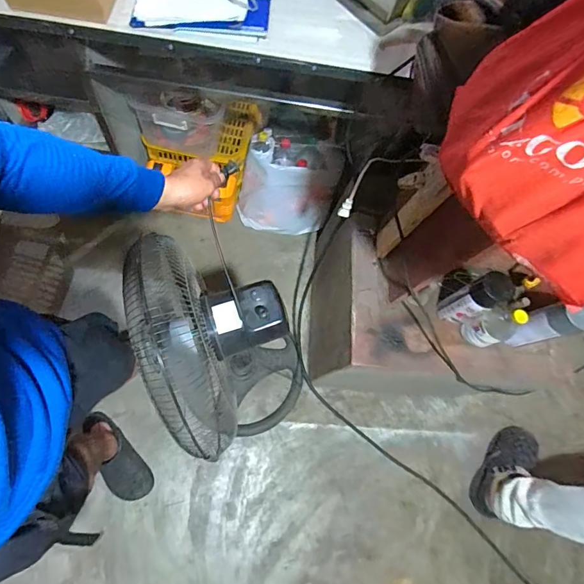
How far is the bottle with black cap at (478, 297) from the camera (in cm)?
89.5
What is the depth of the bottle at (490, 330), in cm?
88.0
